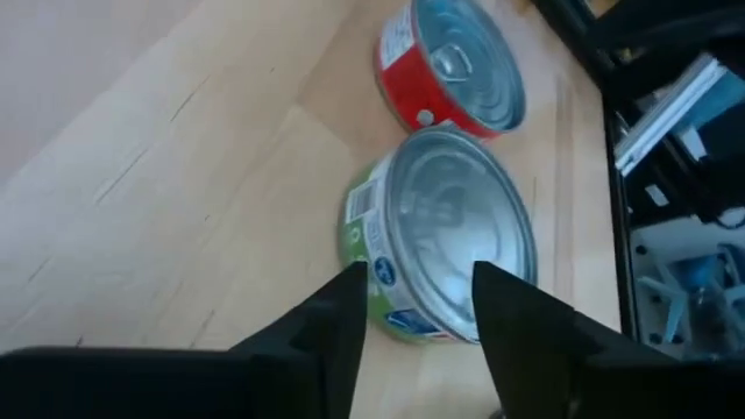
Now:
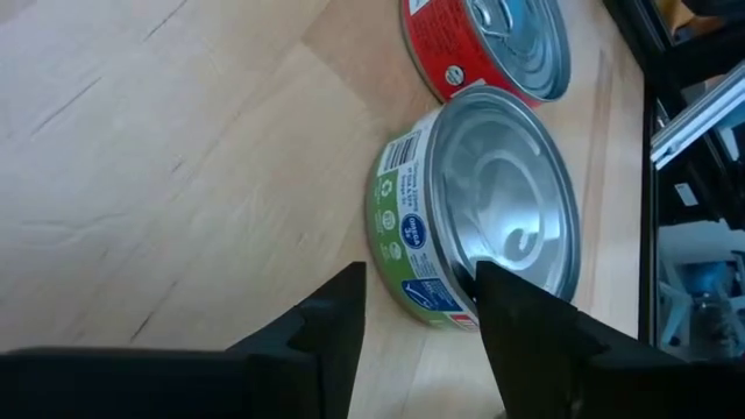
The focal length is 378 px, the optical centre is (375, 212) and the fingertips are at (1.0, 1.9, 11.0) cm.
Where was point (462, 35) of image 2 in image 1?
[428, 85]
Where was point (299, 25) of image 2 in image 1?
[293, 90]
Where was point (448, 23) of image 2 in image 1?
[415, 77]
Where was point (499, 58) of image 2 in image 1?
[461, 100]
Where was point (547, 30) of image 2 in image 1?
[502, 69]
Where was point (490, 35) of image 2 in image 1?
[452, 82]
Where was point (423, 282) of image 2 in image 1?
[401, 312]
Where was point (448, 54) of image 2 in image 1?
[418, 100]
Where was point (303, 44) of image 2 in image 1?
[297, 105]
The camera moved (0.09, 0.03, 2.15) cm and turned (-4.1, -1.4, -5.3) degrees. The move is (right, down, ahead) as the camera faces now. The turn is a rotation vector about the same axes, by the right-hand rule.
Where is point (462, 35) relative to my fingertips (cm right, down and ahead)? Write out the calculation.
In image 1: (428, 85)
Lens distortion: small
With the camera's turn undone = (428, 85) rotated by (4.1, 1.4, 5.3) degrees = (452, 60)
Parallax in y = 60 - 35 = 25 px
Pixels from centre = 60 - 212 = -152 px
Depth = (focal length × move down - pixels from centre × move ahead) / parallax = (378 × 0.03 - (-152) × 2.15) / 25 = (11.34 - (-326.8)) / 25 = 338.14 / 25 = 13.5 cm
Right of the camera = (x - centre x) × depth / focal length = (462 - 375) × 13.5 / 378 = 3.1 cm
Down from the camera = (y - centre y) × depth / focal length = (35 - 212) × 13.5 / 378 = -6.3 cm
From the fingertips = (right, down, depth) - fingertips = (3.1, -6.3, 13.5) - (1.0, 1.9, 11.0) = (2.1, -8.2, 2.5) cm
If I closed now, would that point be between the fingertips? no
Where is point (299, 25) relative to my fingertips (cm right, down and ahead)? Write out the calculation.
In image 1: (293, 90)
Lens distortion: small
With the camera's turn undone = (293, 90) rotated by (4.1, 1.4, 5.3) degrees = (314, 53)
Parallax in y = 53 - 25 = 28 px
Pixels from centre = 53 - 212 = -159 px
Depth = (focal length × move down - pixels from centre × move ahead) / parallax = (378 × 0.03 - (-159) × 2.15) / 28 = (11.34 - (-341.85)) / 28 = 353.19 / 28 = 12.6 cm
Right of the camera = (x - centre x) × depth / focal length = (299 - 375) × 12.6 / 378 = -2.5 cm
Down from the camera = (y - centre y) × depth / focal length = (25 - 212) × 12.6 / 378 = -6.2 cm
From the fingertips = (right, down, depth) - fingertips = (-2.5, -6.2, 12.6) - (1.0, 1.9, 11.0) = (-3.5, -8.1, 1.6) cm
If I closed now, would that point be between the fingertips? no
